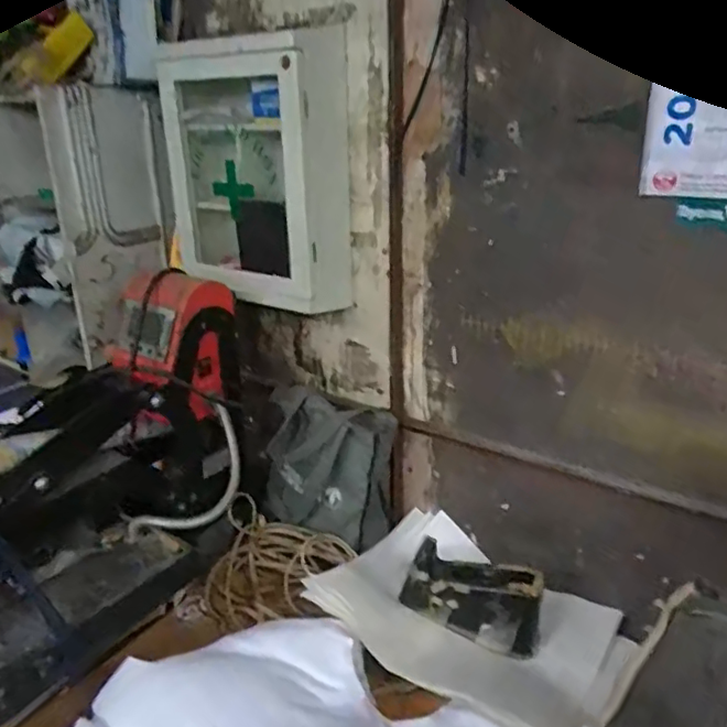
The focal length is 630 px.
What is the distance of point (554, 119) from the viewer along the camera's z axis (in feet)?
2.62

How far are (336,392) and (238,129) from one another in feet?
1.54

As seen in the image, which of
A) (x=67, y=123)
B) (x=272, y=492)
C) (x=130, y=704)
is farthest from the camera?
(x=272, y=492)

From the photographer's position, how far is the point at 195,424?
101.0cm

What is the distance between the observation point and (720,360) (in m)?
0.77

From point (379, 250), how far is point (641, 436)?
1.561 feet

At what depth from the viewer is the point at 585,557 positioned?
1009 mm

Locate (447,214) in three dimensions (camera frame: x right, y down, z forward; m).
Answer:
(0.123, -0.217, 0.911)

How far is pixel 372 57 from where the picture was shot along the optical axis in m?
0.91

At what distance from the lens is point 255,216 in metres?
0.99

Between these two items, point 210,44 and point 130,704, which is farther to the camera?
point 210,44

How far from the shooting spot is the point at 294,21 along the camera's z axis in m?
0.94

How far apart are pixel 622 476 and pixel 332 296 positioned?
51.8cm

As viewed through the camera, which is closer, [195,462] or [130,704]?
[130,704]

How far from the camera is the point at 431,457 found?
3.653ft

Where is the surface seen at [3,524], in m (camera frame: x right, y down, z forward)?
(-0.478, 0.214, 0.831)

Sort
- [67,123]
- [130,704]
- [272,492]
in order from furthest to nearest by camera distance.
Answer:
[272,492] → [67,123] → [130,704]

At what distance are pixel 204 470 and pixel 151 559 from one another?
20.2 centimetres

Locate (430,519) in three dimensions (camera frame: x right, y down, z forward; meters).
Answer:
(0.116, 0.272, 1.090)

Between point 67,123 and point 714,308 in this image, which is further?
point 67,123

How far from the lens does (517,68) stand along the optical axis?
2.620 feet

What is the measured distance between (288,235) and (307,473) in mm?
390

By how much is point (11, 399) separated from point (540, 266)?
2.24 m
